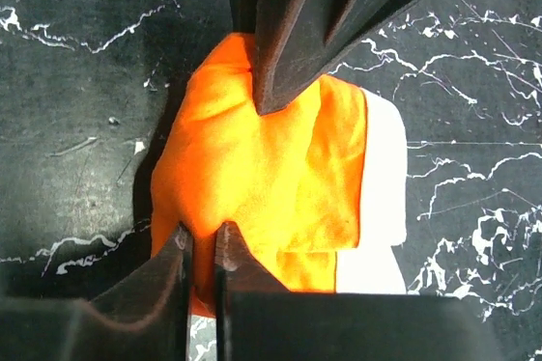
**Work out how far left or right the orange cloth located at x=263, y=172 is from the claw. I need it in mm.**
20mm right.

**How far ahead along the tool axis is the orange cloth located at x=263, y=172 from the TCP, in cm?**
1.7cm.

